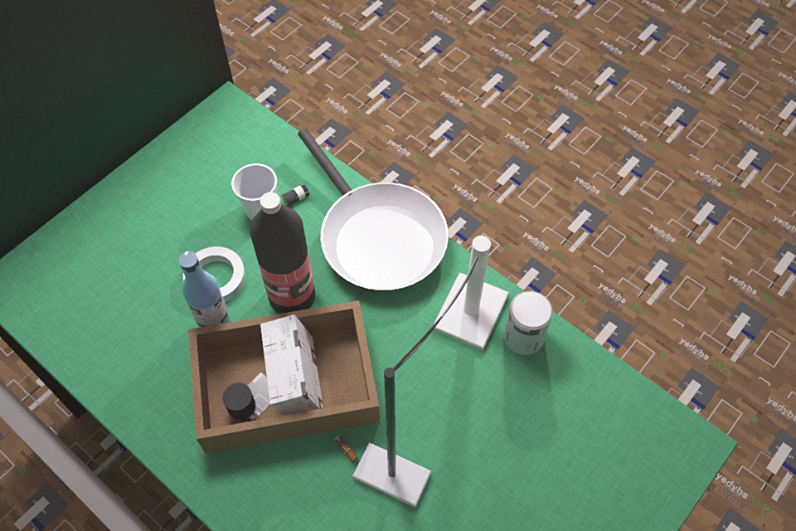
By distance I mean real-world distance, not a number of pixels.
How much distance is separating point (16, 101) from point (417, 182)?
1322 millimetres

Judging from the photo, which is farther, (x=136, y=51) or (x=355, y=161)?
(x=355, y=161)

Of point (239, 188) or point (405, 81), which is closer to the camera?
point (239, 188)

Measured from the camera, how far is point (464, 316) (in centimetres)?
154.2

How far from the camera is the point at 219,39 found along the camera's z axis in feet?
5.739

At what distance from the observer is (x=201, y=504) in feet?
4.547

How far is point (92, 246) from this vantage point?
5.374 feet

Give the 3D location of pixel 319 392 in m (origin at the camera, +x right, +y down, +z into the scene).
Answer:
(-0.135, 0.219, 1.456)

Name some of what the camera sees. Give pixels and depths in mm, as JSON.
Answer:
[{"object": "can", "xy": [527, 323], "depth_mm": 1429}, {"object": "cup", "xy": [253, 187], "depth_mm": 1662}]

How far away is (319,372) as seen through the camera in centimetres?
150.1

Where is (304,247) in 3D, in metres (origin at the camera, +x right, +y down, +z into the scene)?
(-0.156, -0.030, 1.415)

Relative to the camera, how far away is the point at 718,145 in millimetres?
2622

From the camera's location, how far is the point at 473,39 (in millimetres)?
2853

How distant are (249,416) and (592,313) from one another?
118.4 cm

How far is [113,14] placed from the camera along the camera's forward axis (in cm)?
149.0

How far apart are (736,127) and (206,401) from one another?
1.961 metres

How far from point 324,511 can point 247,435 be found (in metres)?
0.177

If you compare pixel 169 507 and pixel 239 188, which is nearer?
pixel 239 188
